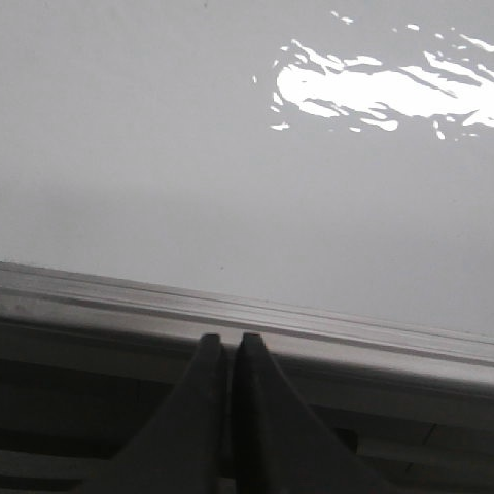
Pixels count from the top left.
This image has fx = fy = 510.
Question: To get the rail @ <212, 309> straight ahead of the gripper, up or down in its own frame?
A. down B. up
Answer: A. down

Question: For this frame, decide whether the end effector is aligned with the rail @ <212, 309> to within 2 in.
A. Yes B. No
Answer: A. Yes

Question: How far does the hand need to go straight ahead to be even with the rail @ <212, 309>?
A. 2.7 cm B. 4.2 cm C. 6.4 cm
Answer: C. 6.4 cm

